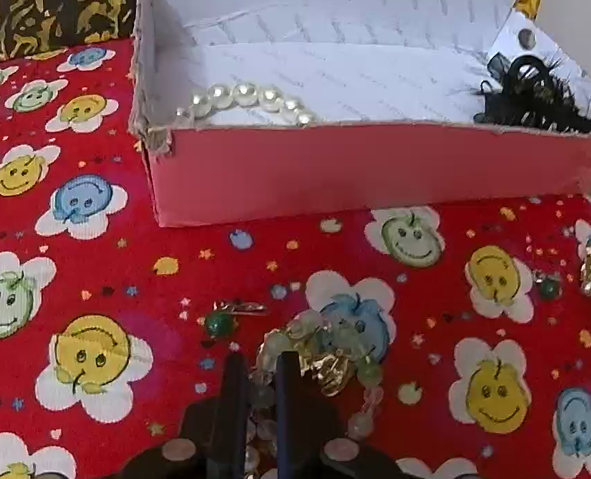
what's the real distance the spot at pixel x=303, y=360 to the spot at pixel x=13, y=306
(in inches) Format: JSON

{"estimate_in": 4.1}

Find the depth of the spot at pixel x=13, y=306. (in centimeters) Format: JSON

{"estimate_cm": 12.6}

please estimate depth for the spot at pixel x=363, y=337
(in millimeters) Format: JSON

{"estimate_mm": 141}

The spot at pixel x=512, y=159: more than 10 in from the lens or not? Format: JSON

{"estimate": false}

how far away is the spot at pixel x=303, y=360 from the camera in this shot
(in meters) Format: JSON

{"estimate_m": 0.130}

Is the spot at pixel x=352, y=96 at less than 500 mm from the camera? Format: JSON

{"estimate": true}

